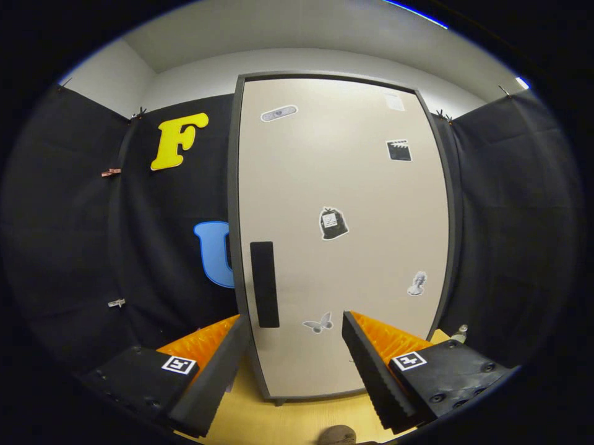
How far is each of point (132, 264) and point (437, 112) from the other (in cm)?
184.9

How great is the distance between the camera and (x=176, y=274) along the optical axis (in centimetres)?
69.5

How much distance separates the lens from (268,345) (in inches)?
11.09

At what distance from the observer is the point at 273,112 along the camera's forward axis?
11.29 inches

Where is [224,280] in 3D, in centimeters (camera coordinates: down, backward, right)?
(25.3, -71.7, -27.8)

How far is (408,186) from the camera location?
0.285m

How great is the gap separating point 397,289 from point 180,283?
2.542ft

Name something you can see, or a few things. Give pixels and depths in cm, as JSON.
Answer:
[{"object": "shoe cabinet", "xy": [339, 235], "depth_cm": 28.5}, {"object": "black vertical handle", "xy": [264, 283], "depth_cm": 28.1}]

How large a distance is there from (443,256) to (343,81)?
412mm

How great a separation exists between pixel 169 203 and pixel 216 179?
0.765 ft

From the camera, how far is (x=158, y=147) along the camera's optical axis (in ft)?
2.378

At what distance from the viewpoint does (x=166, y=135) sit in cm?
73.3

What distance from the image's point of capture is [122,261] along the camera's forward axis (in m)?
0.629

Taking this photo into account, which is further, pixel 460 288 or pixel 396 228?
pixel 460 288

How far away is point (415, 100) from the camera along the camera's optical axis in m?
0.290

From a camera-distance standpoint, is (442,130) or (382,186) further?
(442,130)

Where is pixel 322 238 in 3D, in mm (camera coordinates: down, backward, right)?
(25, -285, 35)
